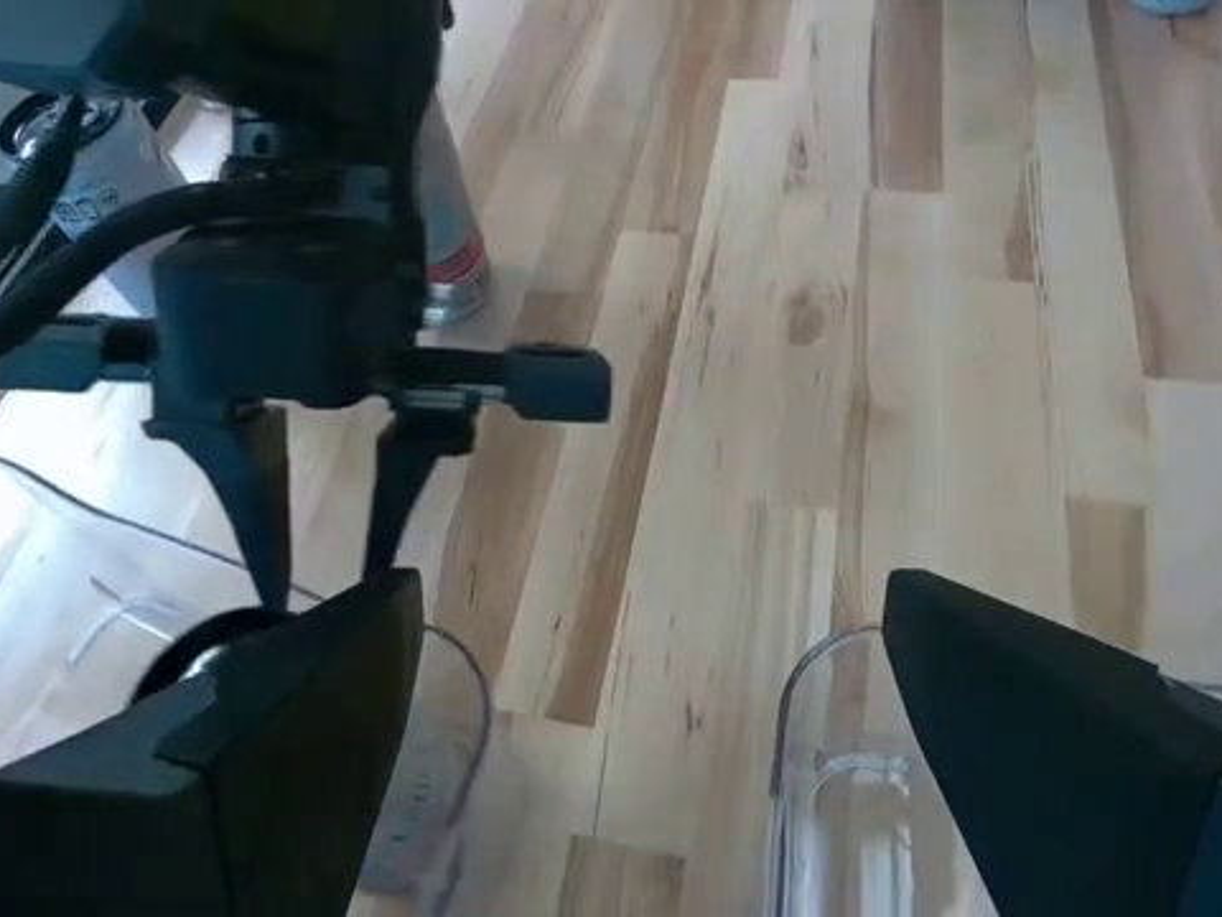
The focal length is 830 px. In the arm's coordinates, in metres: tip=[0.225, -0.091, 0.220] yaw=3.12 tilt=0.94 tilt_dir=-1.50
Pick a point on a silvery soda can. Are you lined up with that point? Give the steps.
Silvery soda can: at (459, 263)
Where the gripper would land if lowered vertically: (703, 865)
Error right in the image ≈ -0.104 m
Error up in the image ≈ 0.279 m
Image right, in the arm's axes = (cos(yaw), sin(yaw)) = (cos(3.12), sin(3.12)) = (-1.000, 0.022)
Image up, in the arm's axes = (-sin(yaw), cos(yaw)) = (-0.022, -1.000)
Move = error right × image right + error up × image up = -0.104 × (-1.000, 0.022) + 0.279 × (-0.022, -1.000) = (0.098, -0.281) m
Target = tip + move = (0.225, -0.091) + (0.098, -0.281) = (0.323, -0.372) m
Length of the move = √(0.098² + (-0.281)²) = 0.298 m
Lined up (within 0.02 m)? 0.298 ≥ 0.02, so no
